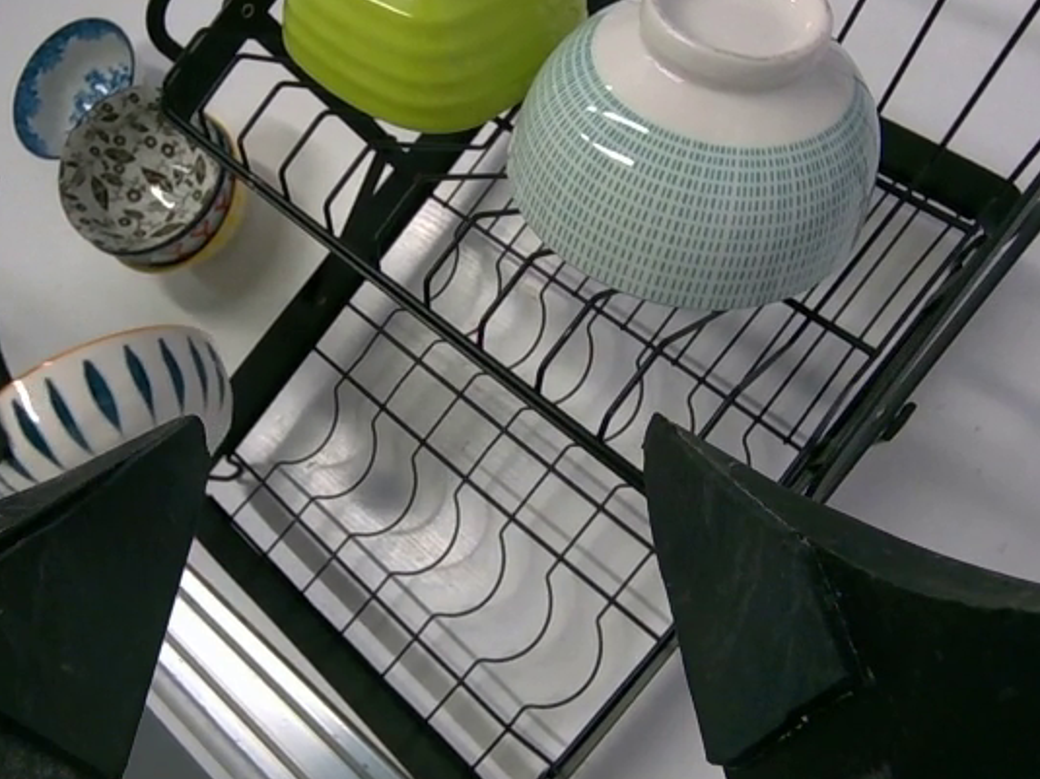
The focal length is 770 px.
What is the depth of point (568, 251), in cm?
21.8
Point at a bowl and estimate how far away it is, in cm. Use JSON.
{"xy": [86, 63], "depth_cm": 62.6}
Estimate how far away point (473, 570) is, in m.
0.447
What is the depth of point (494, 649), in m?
0.434
